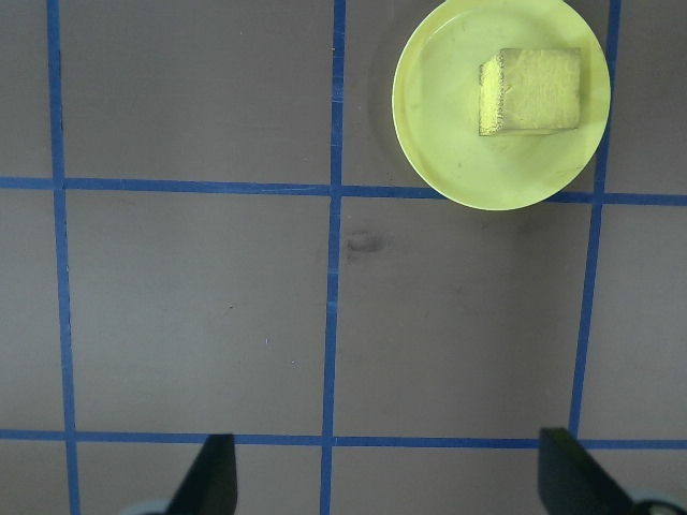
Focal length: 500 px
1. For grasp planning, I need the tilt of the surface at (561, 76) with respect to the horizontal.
about 3 deg
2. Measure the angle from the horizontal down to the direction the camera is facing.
about 81 deg
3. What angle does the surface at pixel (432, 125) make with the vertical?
about 88 deg
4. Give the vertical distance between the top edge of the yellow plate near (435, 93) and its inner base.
about 0.7 inches
